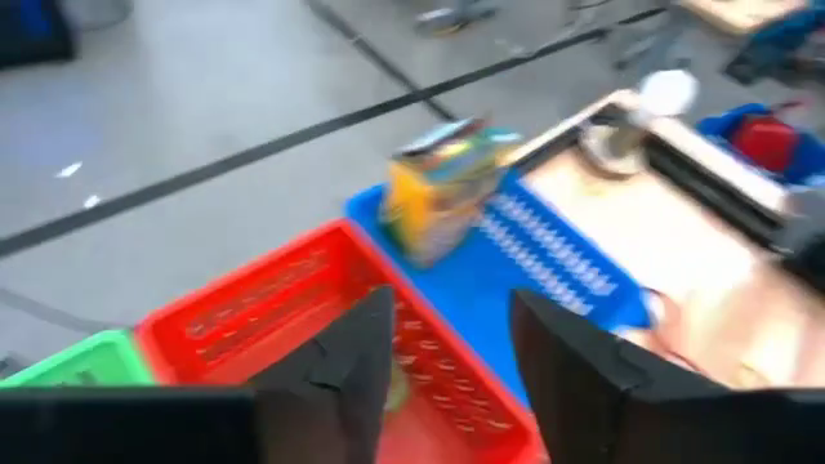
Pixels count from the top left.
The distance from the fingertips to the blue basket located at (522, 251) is 20cm.
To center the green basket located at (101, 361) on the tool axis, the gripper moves 14cm to the left and 5cm down.
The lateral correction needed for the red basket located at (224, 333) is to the left.
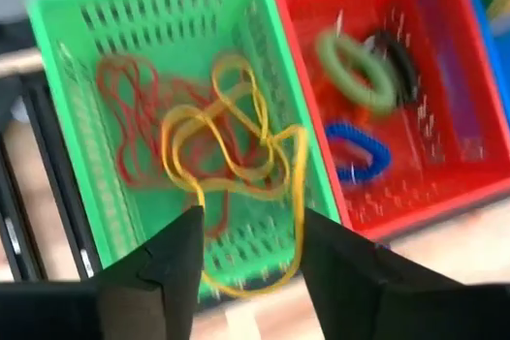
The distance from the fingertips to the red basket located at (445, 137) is 17cm.
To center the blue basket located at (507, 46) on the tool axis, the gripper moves 21cm to the right and 6cm up.
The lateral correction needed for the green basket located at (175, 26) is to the left.
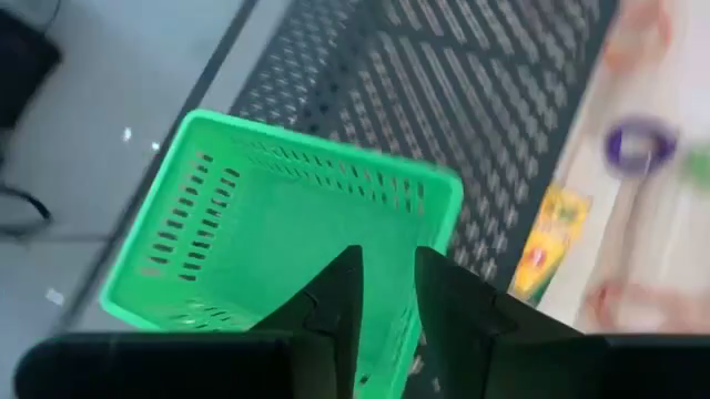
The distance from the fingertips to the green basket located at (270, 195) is 14cm.
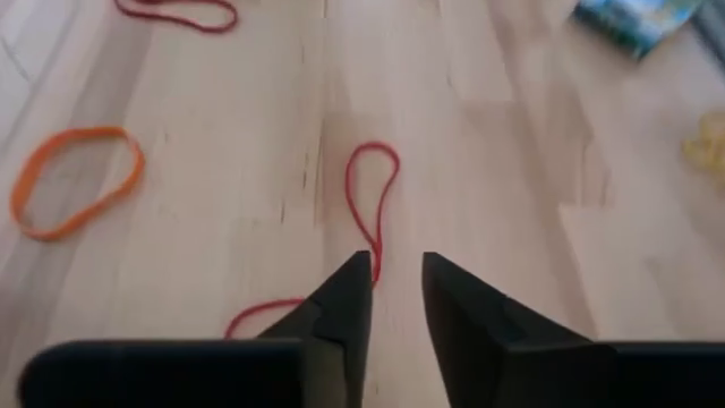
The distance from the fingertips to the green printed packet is 31cm.
